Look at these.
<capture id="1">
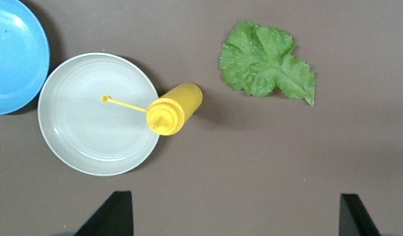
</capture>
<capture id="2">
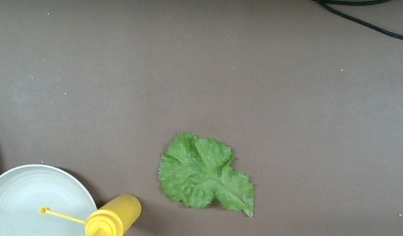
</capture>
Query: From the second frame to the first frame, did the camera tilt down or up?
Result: down
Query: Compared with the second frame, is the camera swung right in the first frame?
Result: no
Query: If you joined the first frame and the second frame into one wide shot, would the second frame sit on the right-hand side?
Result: yes
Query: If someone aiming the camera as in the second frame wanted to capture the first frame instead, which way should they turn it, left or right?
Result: left
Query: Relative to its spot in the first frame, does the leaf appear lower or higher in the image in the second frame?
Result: lower
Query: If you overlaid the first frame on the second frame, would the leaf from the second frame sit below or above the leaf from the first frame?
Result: below
